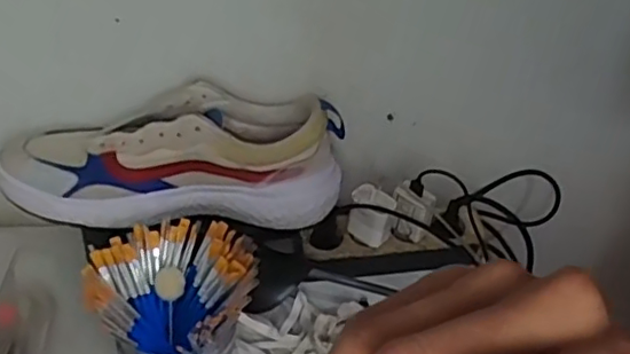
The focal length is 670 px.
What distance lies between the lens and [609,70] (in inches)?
32.04

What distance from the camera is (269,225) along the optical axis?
0.630 metres

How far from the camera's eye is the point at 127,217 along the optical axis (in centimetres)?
61.1

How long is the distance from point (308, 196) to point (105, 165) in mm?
176

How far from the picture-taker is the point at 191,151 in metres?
0.584

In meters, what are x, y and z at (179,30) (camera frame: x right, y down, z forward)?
(-0.129, -0.140, 0.668)

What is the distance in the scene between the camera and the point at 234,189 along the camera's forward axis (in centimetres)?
60.9

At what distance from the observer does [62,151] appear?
23.47 inches

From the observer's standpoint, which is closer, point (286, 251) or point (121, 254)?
point (121, 254)

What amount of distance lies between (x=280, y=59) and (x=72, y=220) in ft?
0.817

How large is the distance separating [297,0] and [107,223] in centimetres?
26.6

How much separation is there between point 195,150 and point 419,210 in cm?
21.9

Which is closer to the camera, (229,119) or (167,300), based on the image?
(167,300)

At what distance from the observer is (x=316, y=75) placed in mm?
687

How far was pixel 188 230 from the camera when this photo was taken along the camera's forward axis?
1.742ft

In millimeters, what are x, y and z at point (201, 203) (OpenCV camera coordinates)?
(-101, 24, 616)

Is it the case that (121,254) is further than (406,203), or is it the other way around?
(406,203)

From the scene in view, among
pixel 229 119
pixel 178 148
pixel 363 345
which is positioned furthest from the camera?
pixel 229 119

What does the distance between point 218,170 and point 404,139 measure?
0.233 m

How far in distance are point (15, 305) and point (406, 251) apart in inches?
14.11

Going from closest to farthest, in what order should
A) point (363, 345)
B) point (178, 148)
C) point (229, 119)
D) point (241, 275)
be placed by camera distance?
point (363, 345) → point (241, 275) → point (178, 148) → point (229, 119)

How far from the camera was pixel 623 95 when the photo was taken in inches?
32.99

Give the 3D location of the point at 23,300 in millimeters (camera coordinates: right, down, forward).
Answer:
(-250, 108, 601)
